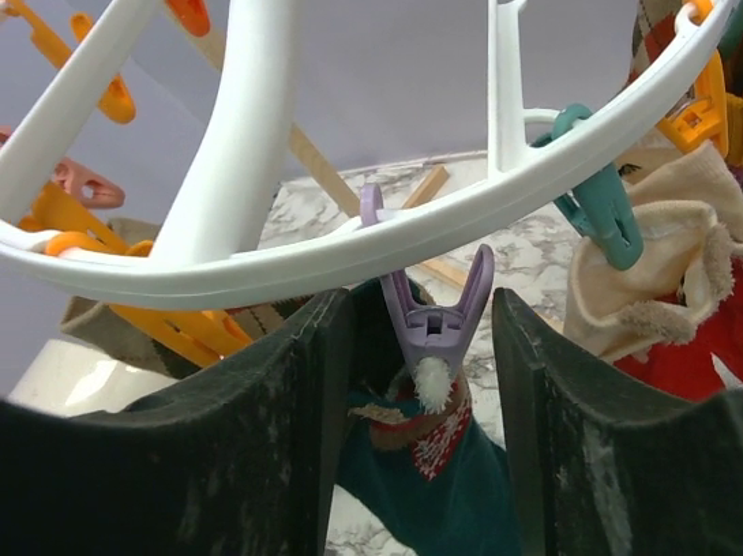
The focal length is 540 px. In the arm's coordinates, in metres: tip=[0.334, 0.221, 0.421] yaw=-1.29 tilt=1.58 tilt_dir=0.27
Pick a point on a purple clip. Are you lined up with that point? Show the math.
Purple clip: at (441, 331)
Spot straight below the gripper: (419, 302)
Error right in the picture ≈ 0.003 m
Error up in the picture ≈ -0.007 m
Picture right, in the arm's axes = (cos(yaw), sin(yaw)) = (cos(-1.29), sin(-1.29)) = (0.277, -0.961)
Picture up, in the arm's axes = (-sin(yaw), cos(yaw)) = (0.961, 0.277)
Move = error right * picture right + error up * picture up = 0.003 * (0.277, -0.961) + (-0.007) * (0.961, 0.277) = (-0.006, -0.005) m
Target = tip + move = (0.334, 0.221) + (-0.006, -0.005) = (0.328, 0.216) m
Distance to move = sqrt((-0.006)^2 + (-0.005)^2) = 0.008 m
Lined up (within 0.02 m)? 0.008 < 0.02, so yes
